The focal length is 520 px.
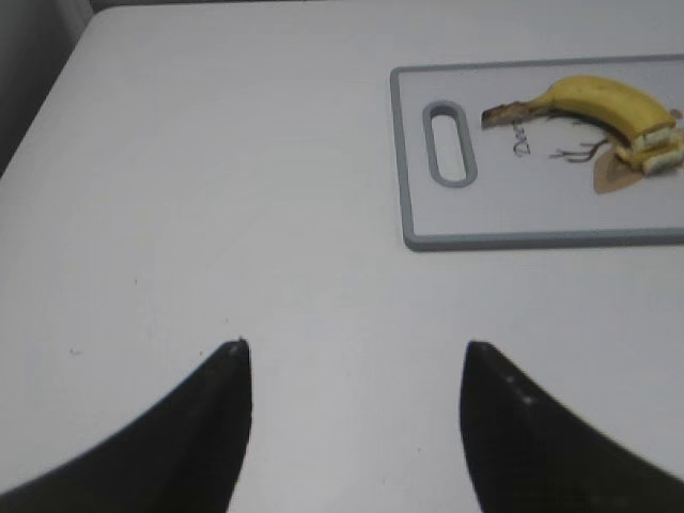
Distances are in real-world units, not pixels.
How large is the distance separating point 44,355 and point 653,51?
624 millimetres

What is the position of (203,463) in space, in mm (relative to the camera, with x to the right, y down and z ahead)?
(-23, 36, 86)

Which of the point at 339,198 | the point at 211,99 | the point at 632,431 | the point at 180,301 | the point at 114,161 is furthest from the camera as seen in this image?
the point at 211,99

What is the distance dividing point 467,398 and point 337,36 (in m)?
0.554

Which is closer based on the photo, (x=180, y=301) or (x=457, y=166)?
(x=180, y=301)

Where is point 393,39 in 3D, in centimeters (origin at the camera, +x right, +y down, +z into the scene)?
(5.5, -22.5, 59.0)

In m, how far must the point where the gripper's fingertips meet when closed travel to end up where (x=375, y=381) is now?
0.234

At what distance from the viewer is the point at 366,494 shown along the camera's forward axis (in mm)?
305

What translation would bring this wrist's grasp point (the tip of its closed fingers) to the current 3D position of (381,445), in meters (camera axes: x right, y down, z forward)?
(0.020, 0.092, 0.200)

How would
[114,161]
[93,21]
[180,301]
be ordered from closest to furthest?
1. [180,301]
2. [114,161]
3. [93,21]

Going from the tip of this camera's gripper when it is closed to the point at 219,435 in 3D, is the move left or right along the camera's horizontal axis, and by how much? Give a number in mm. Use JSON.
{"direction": "left", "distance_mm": 25}

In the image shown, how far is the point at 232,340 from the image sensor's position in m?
0.370

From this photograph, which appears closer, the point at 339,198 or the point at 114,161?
the point at 339,198

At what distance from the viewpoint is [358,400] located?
339mm

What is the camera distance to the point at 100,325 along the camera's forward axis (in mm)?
382

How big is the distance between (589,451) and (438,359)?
283mm

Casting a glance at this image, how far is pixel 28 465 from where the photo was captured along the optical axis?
12.73 inches

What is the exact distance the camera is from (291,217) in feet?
1.434

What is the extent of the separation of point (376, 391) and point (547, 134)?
0.285 meters

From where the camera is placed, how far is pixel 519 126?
48.2 centimetres

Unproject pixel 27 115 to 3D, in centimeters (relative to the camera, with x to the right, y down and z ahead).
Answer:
(-36.7, -14.4, 61.2)

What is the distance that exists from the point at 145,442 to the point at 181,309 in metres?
0.325

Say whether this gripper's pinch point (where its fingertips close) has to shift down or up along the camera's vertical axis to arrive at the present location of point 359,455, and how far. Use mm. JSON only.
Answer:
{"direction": "down", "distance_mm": 97}

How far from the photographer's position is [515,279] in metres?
0.390

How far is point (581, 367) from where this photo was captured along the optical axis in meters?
0.346

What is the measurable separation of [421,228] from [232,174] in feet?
0.584

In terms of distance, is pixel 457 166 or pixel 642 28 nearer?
pixel 457 166
